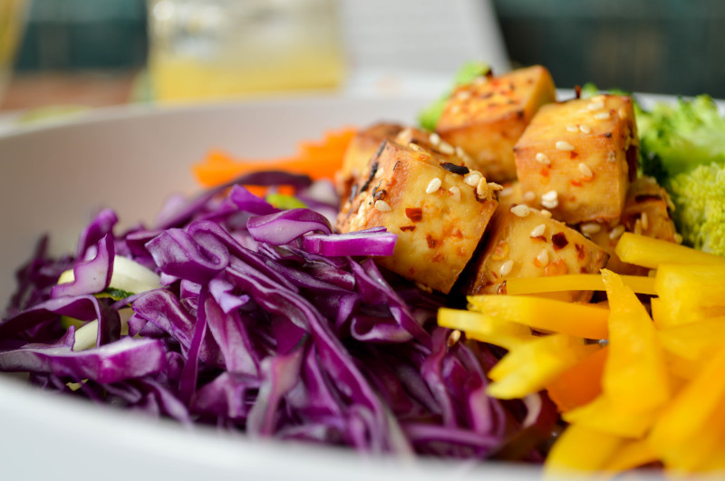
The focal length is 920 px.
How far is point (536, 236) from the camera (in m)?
0.170
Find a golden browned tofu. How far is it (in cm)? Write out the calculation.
Pixel: (422, 211)
Opposite edges: (370, 168), (471, 253)
Apparent span = √((471 - 370)² + (253 - 168)²) = 132 px
Real span ≈ 2.4 cm
Distance from the camera = focal length × real span / apparent span = 920 × 2.4 / 132 = 16.7 cm
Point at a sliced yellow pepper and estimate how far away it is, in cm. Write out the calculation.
Pixel: (575, 284)
Opposite edges: (506, 284), (652, 283)
Apparent span = √((652 - 506)² + (284 - 283)²) = 146 px
Real span ≈ 2.6 cm
Distance from the camera = focal length × real span / apparent span = 920 × 2.6 / 146 = 16.4 cm
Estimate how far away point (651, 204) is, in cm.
18.5
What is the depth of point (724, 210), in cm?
18.2
